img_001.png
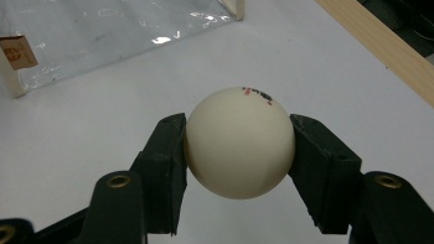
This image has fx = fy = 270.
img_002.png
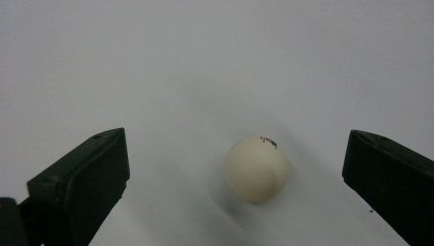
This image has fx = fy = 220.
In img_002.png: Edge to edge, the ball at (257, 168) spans 39 mm.
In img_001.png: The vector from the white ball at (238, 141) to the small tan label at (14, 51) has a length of 210 mm.
